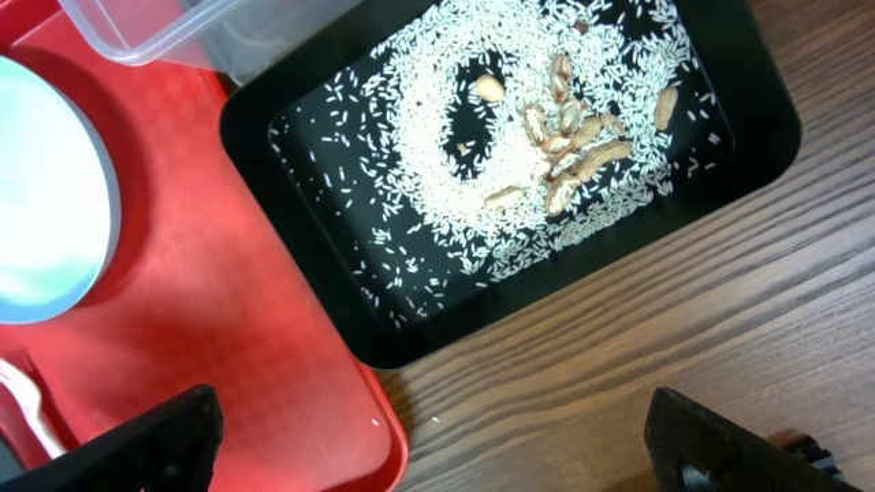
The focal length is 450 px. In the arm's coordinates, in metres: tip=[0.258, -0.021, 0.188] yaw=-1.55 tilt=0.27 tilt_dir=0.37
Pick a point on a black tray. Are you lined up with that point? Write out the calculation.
Black tray: pixel (755, 118)
Spot straight below the gripper: (462, 245)
Gap right in the picture: about 0.159 m
Gap up in the picture: about 0.079 m
Picture right, in the arm's axes = (cos(yaw), sin(yaw)) = (cos(-1.55), sin(-1.55)) = (0.021, -1.000)
Picture up, in the arm's axes = (-sin(yaw), cos(yaw)) = (1.000, 0.021)
Move = gap right * picture right + gap up * picture up = 0.159 * (0.021, -1.000) + 0.079 * (1.000, 0.021) = (0.082, -0.157) m
New position = tip + move = (0.258, -0.021) + (0.082, -0.157) = (0.340, -0.178) m
Length of the move = sqrt(0.082^2 + (-0.157)^2) = 0.177 m
Lined up (within 0.02 m)? 0.177 >= 0.02, so no
